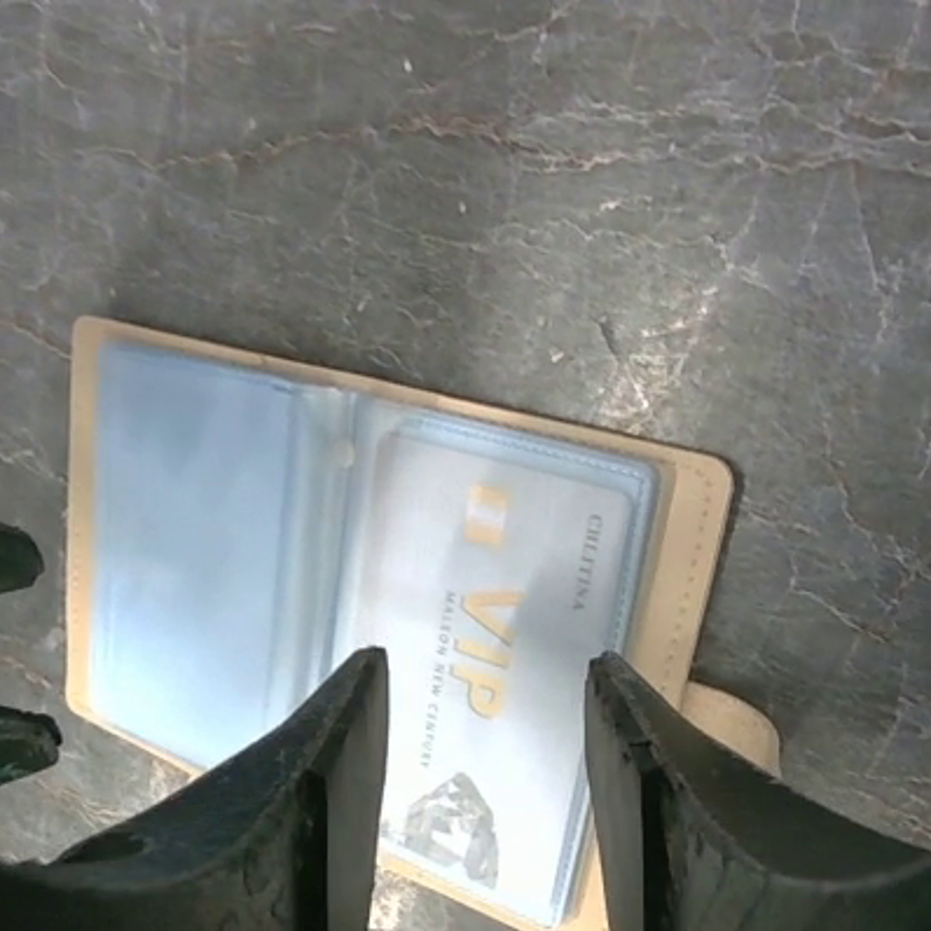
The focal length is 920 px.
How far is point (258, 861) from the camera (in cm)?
7.1
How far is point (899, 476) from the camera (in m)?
0.146
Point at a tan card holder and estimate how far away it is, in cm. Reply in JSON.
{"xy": [695, 485], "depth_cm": 15.9}
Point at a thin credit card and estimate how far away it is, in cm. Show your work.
Pixel: (492, 583)
Opposite edges: (431, 871), (523, 441)
Size in the image = √((523 - 431)² + (871 - 441)²) = 440 px
True size ≈ 9.2 cm
Depth = focal length × true size / size in the image = 920 × 9.2 / 440 = 19.2 cm
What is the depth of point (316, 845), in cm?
8.7
